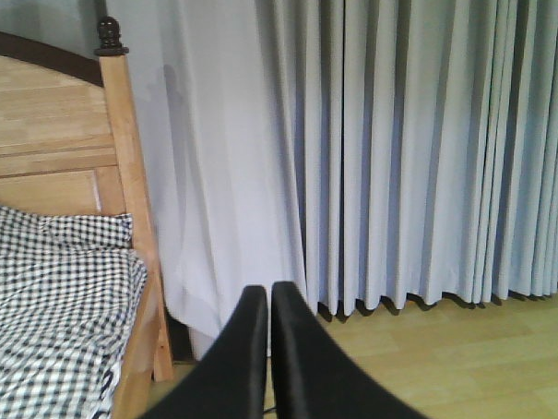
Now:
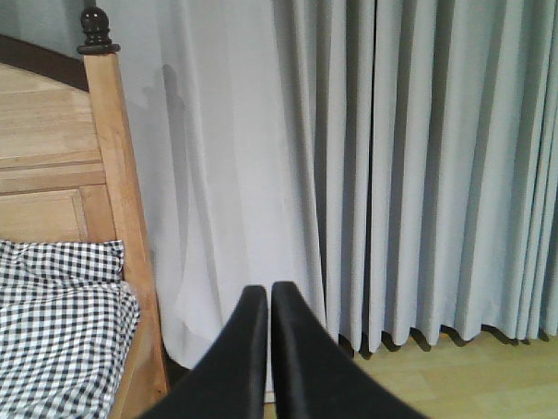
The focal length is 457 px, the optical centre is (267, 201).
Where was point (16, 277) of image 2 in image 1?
[43, 242]
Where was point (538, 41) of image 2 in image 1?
[483, 44]
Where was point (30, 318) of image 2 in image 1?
[59, 272]
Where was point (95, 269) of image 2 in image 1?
[108, 237]
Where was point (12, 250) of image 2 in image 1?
[38, 221]
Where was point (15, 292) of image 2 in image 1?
[43, 253]
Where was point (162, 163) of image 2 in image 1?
[164, 149]
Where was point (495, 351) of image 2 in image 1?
[455, 314]
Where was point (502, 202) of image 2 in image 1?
[457, 183]
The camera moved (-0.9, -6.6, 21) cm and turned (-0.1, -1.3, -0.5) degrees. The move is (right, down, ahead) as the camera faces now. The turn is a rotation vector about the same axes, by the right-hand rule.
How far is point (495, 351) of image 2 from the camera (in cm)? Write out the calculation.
Match in image 1: (455, 314)
Lens distortion: small
With the camera's turn undone = (455, 314) rotated by (0.1, 1.3, 0.5) degrees = (466, 316)
Disparity in y = 316 - 351 = -35 px
Pixels from centre = 316 - 201 = 115 px
Depth = (focal length * move down - pixels from centre * move ahead) / disparity = (457 * (-6.6) - 115 * 21) / (-35) = (-3016.2 - 2415) / (-35) = -5431.2 / (-35) = 155.2 cm
